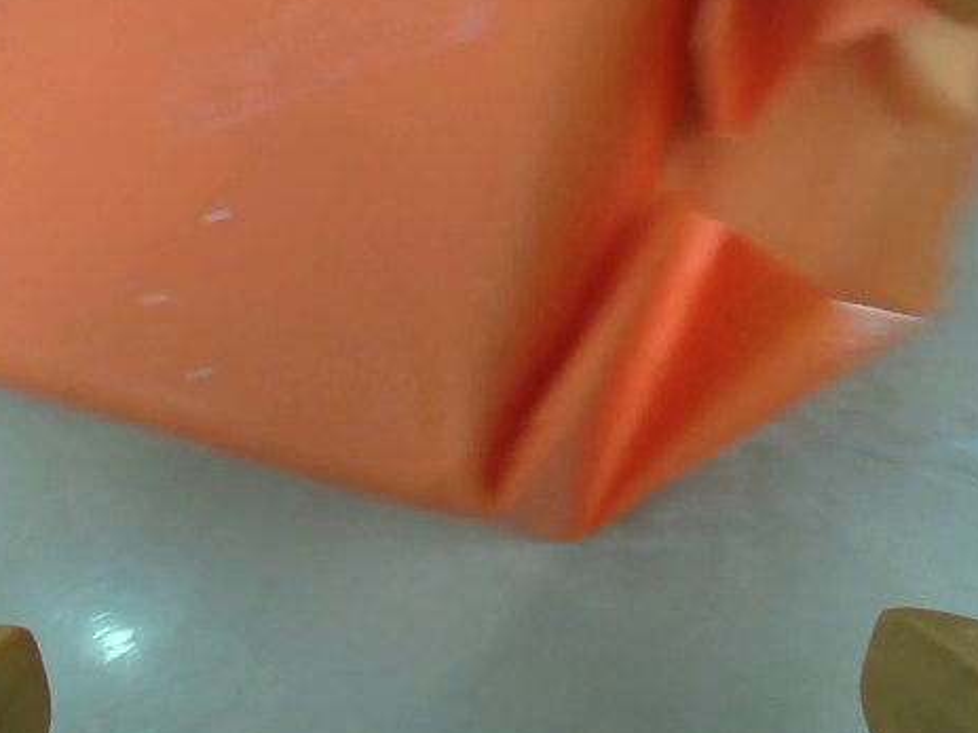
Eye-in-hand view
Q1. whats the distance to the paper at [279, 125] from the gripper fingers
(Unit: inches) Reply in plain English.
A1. Straight-line range from the fingertips to the paper at [279, 125]: 3.5 inches.

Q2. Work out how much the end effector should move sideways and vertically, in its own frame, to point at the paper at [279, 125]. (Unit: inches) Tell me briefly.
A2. It's 1.1 inches left and 1.8 inches up.

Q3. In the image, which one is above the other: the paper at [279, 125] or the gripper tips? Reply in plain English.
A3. The paper at [279, 125] appears above the gripper tips in the image.

